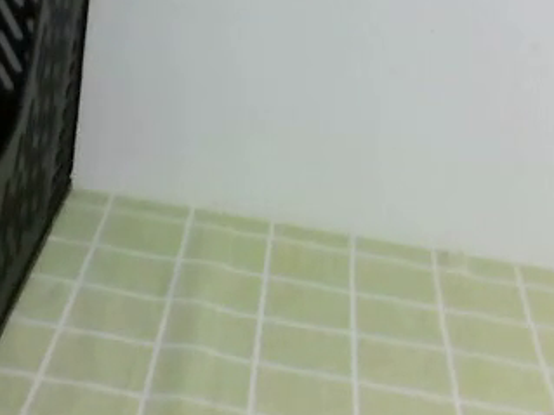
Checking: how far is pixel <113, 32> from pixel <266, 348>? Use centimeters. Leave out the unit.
19.9
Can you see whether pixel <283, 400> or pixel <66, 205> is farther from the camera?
pixel <66, 205>
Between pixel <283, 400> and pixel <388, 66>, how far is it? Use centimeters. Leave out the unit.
20.6
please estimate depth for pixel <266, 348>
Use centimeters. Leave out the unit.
51.5
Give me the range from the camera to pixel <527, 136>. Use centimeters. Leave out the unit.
60.8
